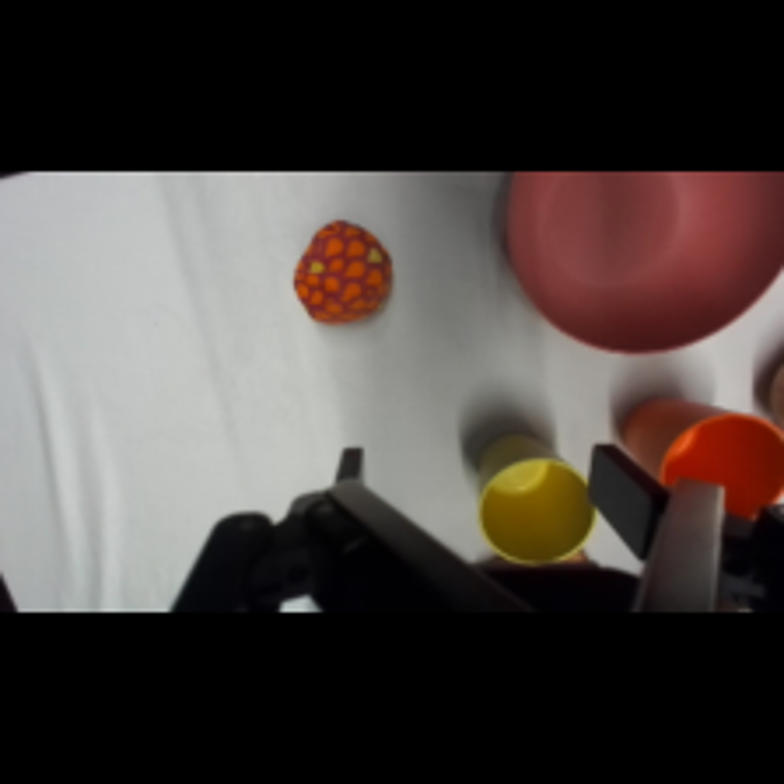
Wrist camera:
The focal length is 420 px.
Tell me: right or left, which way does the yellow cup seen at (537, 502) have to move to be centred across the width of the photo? left
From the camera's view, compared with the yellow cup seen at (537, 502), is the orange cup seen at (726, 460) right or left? right
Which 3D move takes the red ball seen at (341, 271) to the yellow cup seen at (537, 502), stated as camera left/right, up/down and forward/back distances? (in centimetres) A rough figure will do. right by 15, down by 17, forward by 6
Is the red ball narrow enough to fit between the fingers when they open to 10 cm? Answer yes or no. yes
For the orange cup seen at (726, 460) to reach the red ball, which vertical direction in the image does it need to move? up
